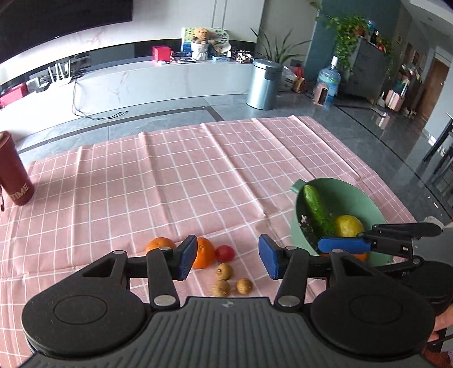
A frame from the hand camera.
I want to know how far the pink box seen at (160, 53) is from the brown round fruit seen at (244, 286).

178.1 cm

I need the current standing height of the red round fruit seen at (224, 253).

2.0 cm

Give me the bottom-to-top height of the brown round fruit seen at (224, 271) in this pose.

2.3 cm

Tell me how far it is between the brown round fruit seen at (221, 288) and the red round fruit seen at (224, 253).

5.7 cm

